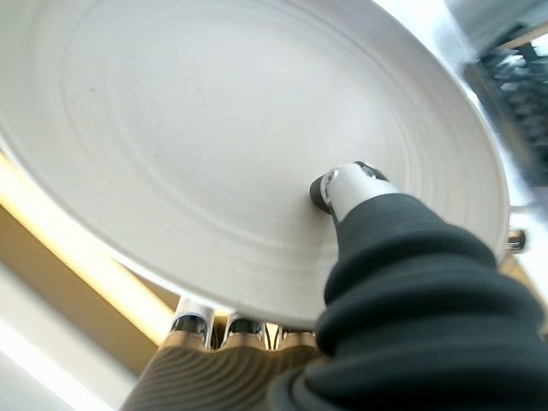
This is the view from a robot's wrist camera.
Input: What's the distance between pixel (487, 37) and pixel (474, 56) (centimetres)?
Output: They're about 2.8cm apart.
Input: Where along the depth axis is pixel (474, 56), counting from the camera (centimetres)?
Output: It's about 34.9cm away.
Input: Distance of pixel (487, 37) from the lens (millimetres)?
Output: About 344mm.
